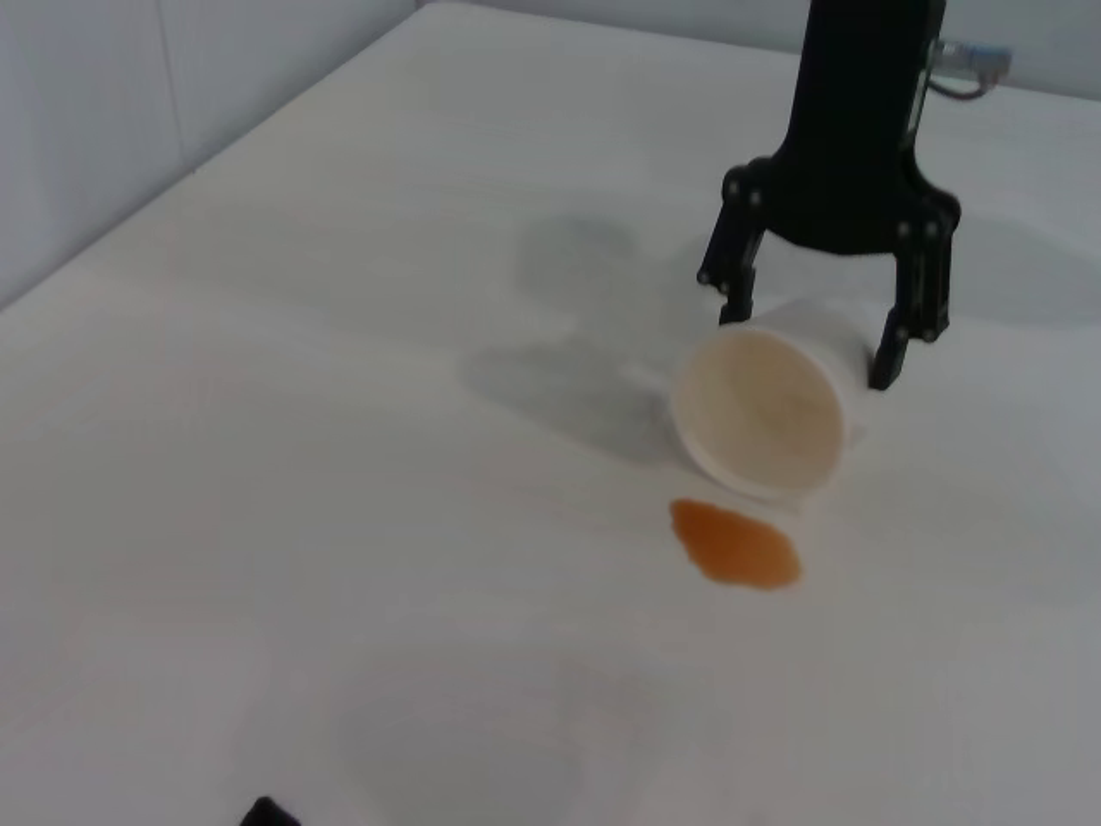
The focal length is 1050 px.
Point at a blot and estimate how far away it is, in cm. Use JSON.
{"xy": [735, 549], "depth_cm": 39.8}
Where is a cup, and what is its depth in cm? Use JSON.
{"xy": [769, 396], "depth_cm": 40.9}
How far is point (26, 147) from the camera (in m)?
0.487
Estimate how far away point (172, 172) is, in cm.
60.0
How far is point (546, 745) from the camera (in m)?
0.323
